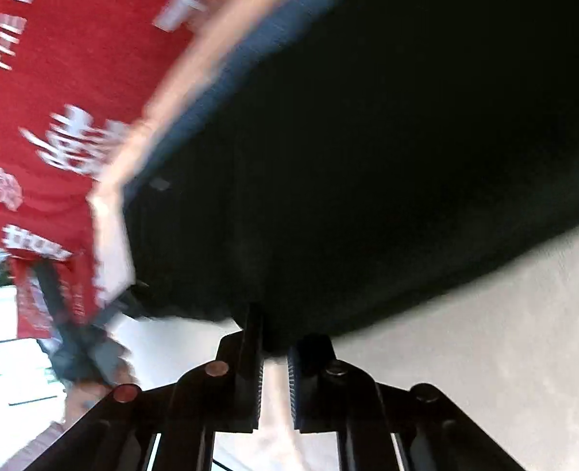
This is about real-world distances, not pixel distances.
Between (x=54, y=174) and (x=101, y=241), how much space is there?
174 millimetres

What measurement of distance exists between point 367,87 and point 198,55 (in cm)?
22.1

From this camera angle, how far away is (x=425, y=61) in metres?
0.108

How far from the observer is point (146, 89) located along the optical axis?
0.940ft

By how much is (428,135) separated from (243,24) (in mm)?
220

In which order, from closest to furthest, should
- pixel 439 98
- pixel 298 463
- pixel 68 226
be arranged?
pixel 439 98, pixel 298 463, pixel 68 226

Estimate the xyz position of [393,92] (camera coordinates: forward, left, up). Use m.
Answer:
(0.118, -0.048, 0.064)

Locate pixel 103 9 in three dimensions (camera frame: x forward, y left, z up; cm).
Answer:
(16.9, 16.3, 20.4)

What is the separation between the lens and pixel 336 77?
135 mm

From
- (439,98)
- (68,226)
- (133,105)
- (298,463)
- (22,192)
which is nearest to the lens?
(439,98)

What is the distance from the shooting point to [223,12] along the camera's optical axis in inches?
8.41

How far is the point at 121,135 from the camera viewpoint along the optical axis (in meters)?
0.364

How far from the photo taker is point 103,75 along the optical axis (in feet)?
0.795

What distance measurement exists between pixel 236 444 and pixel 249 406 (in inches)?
10.58

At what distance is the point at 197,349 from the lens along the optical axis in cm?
28.9

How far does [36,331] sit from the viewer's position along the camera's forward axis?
1.021 meters

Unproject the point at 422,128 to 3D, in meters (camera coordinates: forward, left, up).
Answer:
(0.112, -0.058, 0.045)

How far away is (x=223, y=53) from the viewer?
252mm

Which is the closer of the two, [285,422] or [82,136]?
[285,422]

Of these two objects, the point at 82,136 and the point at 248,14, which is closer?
the point at 248,14

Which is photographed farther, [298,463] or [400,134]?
[298,463]

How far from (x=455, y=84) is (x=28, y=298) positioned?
1.670 meters

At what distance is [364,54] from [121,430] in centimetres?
17.2
